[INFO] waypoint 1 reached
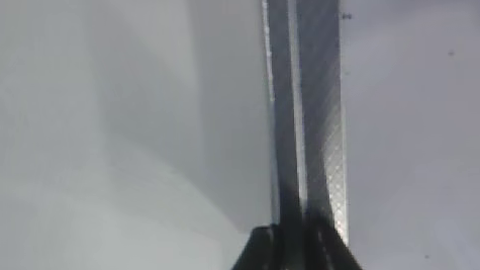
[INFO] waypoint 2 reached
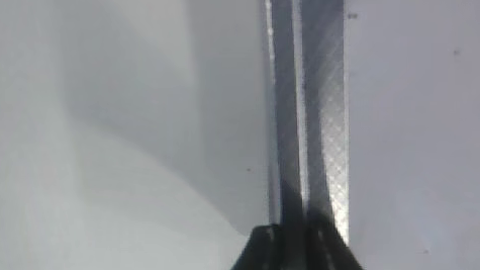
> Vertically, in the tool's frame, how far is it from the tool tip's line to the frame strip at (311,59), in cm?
5 cm up
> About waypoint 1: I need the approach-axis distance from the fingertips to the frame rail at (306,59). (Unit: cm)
About 2 cm
